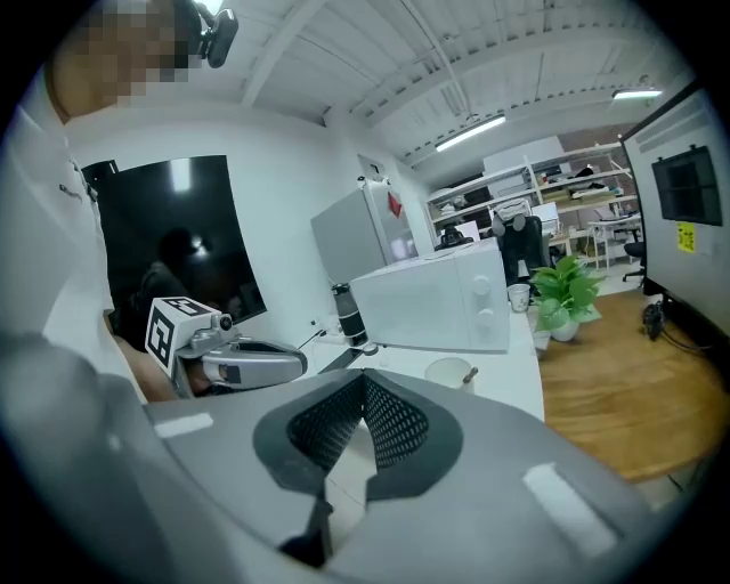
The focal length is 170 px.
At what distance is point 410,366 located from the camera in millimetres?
444

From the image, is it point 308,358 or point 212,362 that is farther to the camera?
point 308,358

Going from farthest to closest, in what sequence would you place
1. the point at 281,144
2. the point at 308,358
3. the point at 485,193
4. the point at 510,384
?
1. the point at 485,193
2. the point at 281,144
3. the point at 308,358
4. the point at 510,384

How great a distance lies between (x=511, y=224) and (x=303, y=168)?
181.1cm

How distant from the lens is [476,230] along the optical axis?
2334 millimetres

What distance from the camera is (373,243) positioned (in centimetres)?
97.7

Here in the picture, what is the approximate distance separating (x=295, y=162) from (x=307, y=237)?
2.262ft

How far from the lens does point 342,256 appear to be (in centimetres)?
114.2

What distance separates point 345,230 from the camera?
106.7cm

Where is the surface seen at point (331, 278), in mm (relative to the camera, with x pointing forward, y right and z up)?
(1271, -253, 69)

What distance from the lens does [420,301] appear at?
17.67 inches

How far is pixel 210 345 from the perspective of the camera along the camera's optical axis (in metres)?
0.15

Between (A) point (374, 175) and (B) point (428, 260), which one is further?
(A) point (374, 175)

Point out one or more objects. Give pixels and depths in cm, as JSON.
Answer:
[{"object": "container", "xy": [446, 372], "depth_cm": 26.7}]

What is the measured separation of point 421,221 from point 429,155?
1.42 meters

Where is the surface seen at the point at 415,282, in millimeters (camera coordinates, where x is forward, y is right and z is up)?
(441, 132, 15)

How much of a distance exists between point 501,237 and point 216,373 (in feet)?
6.26

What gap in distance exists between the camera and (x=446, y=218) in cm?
289.6
